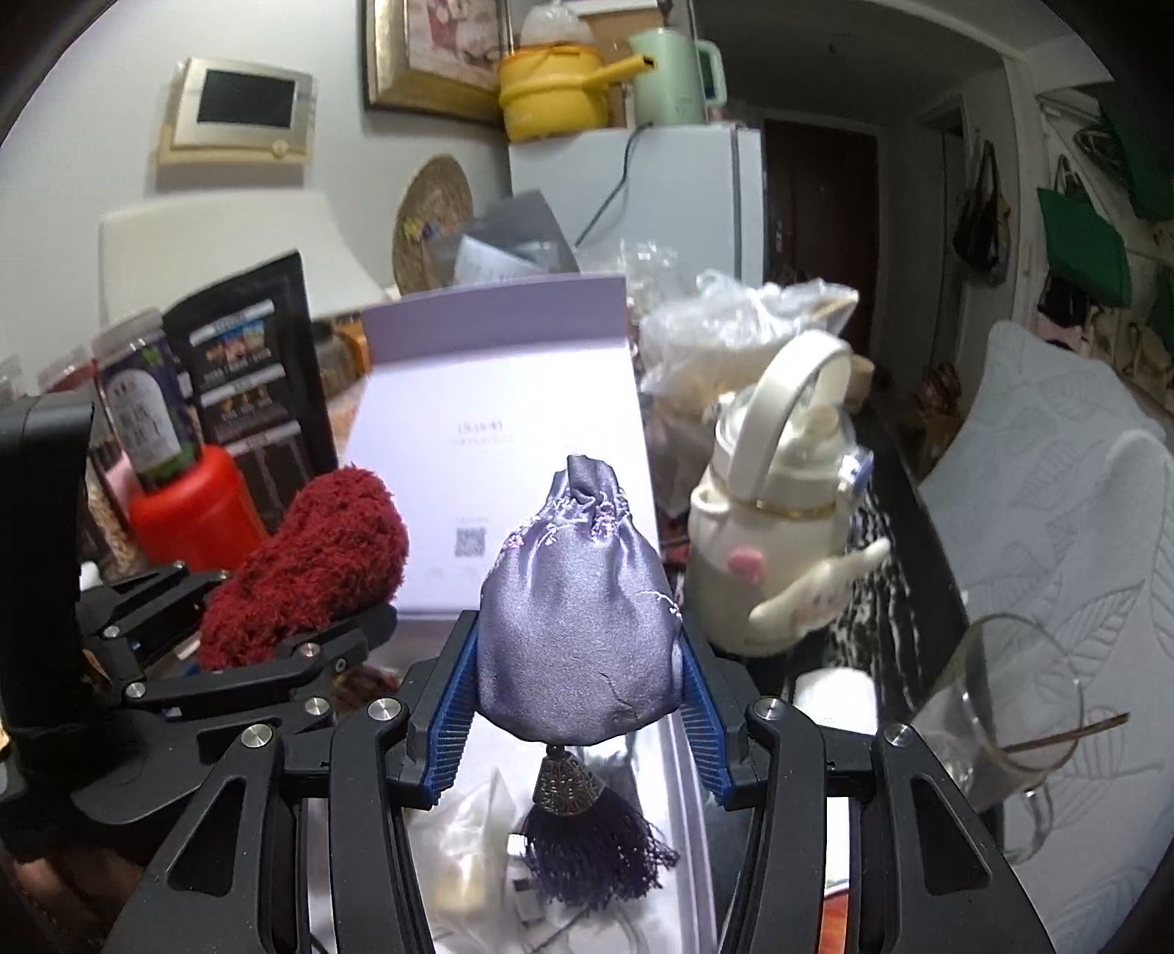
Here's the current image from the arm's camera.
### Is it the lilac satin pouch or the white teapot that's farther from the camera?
white teapot

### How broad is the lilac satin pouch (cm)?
4.7

